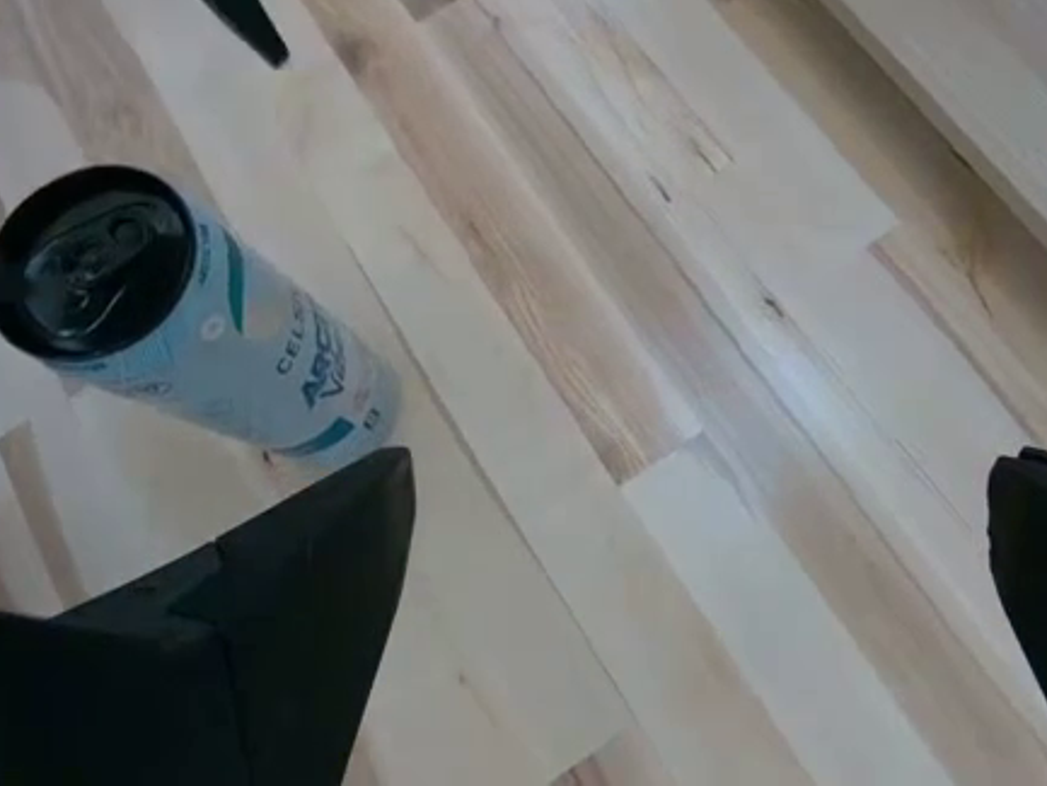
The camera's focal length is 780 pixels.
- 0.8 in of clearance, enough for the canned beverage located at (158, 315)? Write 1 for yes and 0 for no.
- 0
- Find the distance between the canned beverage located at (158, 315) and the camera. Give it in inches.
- Around 7.4 in.
